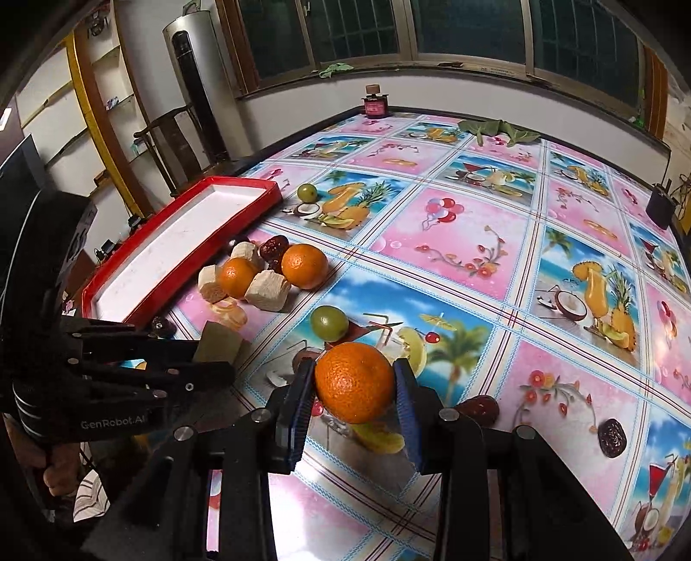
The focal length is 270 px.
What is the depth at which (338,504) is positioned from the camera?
112 mm

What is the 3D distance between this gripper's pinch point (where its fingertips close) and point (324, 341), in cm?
5.2

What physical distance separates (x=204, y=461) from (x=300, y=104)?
1912mm

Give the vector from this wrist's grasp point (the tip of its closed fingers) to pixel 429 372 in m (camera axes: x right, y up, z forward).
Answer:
(0.047, -0.011, 0.028)

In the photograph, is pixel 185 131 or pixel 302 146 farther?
pixel 185 131

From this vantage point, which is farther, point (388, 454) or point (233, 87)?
point (233, 87)

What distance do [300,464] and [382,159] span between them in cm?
39.2

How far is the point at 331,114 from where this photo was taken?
1.370 metres

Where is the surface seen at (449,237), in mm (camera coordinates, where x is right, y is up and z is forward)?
(89, 54, 230)

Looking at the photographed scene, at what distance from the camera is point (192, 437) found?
0.062m

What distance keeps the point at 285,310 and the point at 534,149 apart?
0.514 meters

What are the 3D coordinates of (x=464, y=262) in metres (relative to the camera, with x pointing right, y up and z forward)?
(0.094, 0.029, 0.209)

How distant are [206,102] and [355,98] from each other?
103.0cm

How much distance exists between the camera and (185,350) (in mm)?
164

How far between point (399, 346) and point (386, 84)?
146.7 cm

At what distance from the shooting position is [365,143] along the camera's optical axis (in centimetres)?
42.7

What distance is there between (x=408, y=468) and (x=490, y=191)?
0.298 metres

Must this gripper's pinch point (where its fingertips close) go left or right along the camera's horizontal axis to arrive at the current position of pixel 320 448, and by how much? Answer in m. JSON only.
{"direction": "left", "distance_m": 0.020}

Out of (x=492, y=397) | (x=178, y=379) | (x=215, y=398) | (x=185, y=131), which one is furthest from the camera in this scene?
(x=185, y=131)

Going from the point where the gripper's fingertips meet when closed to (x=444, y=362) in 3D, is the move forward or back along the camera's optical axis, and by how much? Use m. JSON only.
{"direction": "forward", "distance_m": 0.030}

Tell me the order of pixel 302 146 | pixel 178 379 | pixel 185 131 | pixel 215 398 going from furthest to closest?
pixel 185 131 > pixel 302 146 > pixel 215 398 > pixel 178 379

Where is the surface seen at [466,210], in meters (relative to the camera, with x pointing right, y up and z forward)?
(0.120, 0.091, 0.252)

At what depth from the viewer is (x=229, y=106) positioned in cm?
145.1

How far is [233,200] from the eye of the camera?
1.164 ft

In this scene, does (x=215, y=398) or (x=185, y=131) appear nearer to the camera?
(x=215, y=398)

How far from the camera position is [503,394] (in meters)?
0.137

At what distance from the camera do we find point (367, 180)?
32.3 cm
